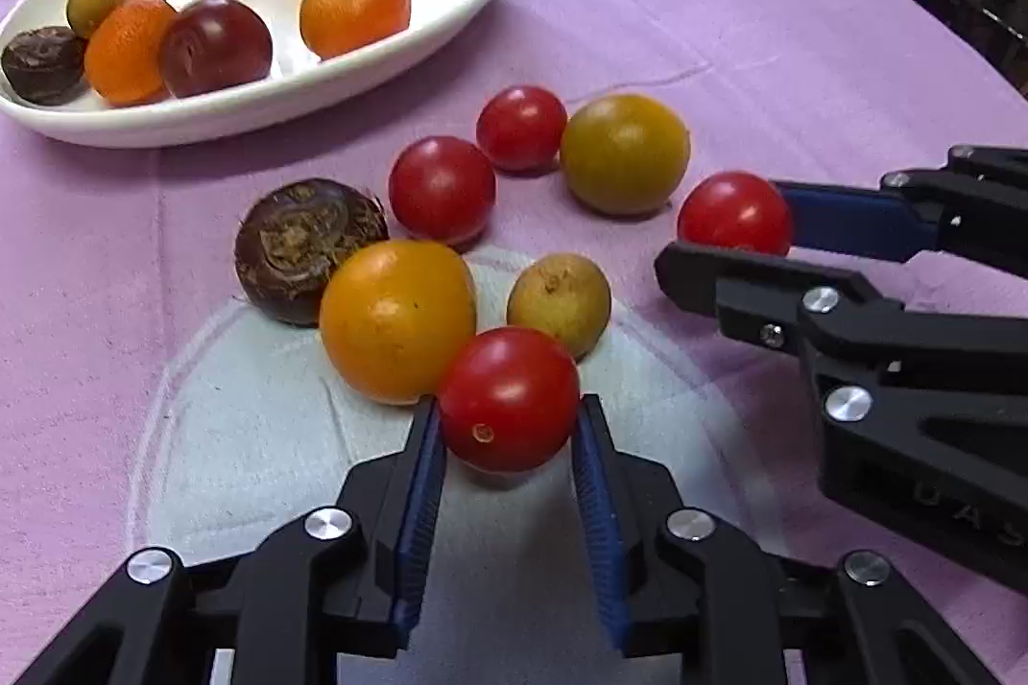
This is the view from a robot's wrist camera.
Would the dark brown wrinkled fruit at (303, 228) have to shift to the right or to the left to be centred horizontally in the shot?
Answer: Right
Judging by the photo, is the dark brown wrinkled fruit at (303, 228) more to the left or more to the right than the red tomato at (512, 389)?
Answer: Left
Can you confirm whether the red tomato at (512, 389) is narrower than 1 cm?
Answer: No
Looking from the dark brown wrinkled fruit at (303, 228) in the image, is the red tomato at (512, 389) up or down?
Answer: Down
